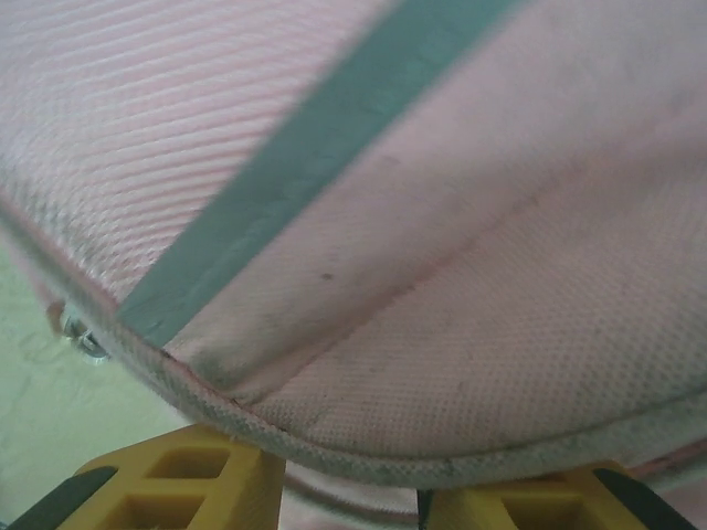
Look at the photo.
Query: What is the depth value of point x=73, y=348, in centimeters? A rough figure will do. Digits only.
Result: 26
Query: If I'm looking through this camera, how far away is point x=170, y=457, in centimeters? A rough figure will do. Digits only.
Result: 7
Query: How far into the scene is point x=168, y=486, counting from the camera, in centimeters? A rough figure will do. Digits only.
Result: 6
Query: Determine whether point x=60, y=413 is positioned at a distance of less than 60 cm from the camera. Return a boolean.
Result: true
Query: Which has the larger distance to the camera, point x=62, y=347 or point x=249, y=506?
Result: point x=62, y=347
